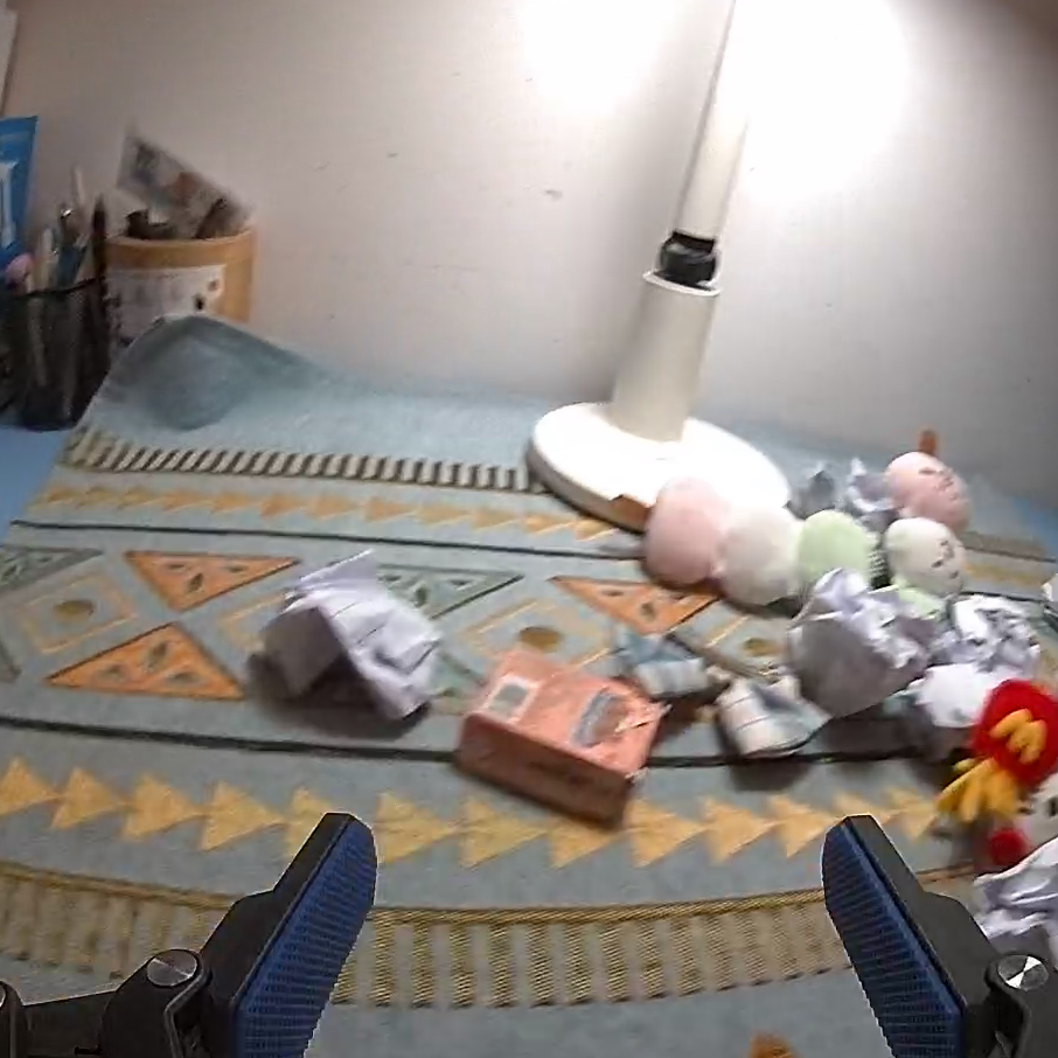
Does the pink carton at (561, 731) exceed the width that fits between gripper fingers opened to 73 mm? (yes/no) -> no
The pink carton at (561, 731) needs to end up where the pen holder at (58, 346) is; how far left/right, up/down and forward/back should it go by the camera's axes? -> left 323 mm, up 209 mm, forward 109 mm
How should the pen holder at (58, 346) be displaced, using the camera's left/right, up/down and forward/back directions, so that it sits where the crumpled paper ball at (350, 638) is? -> right 255 mm, down 181 mm, back 110 mm
